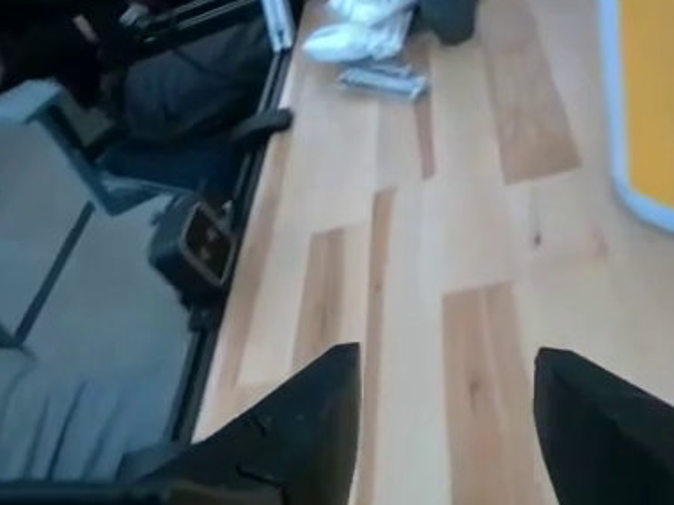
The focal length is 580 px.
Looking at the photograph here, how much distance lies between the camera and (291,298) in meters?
0.358

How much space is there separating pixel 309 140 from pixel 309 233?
4.37 inches

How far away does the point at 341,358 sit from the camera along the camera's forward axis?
0.098 meters

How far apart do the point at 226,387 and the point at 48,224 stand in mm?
2526

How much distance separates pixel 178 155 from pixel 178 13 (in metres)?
0.555

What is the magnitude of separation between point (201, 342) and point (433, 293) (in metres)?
0.151

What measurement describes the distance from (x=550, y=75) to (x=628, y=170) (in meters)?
0.158

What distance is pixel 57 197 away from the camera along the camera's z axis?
2.709 metres

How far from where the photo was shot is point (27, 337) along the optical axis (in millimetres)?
2048

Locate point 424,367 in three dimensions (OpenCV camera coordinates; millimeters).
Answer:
(45, 58, 285)

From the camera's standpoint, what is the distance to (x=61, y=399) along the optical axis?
0.769m

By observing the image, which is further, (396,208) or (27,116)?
(27,116)

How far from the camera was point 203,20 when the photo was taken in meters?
0.728

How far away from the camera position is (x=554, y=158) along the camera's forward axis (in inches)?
13.60

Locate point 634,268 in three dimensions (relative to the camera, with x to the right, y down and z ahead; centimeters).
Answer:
(14.7, 0.8, 27.1)

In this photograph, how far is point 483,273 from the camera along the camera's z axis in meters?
0.309

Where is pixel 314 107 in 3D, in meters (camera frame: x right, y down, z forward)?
(-0.018, -0.127, 0.509)

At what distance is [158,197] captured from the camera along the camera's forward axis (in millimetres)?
1407

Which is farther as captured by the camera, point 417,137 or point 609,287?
point 417,137

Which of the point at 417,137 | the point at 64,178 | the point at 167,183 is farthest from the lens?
the point at 64,178

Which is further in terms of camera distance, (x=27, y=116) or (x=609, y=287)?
(x=27, y=116)

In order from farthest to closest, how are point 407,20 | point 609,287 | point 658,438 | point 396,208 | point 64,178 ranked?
point 64,178, point 407,20, point 396,208, point 609,287, point 658,438

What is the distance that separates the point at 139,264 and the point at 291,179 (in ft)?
5.761
